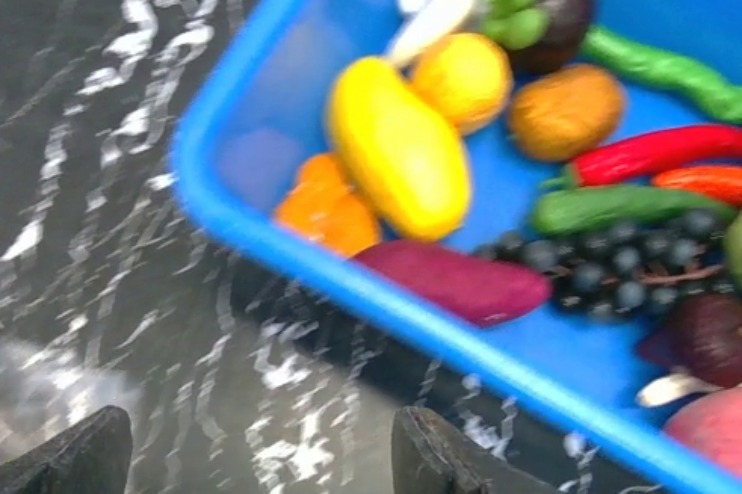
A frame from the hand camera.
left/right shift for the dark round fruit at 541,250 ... 0.152 m to the right
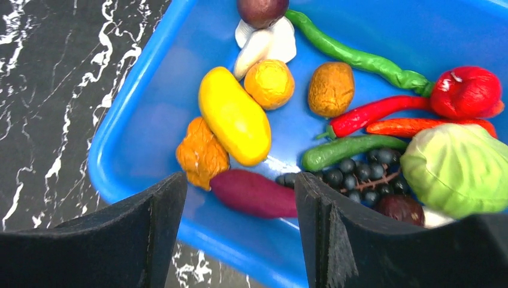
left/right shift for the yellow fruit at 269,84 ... 0.027 m to the right
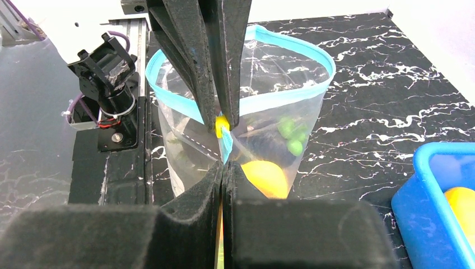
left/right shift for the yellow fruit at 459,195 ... 0.348 m to the right
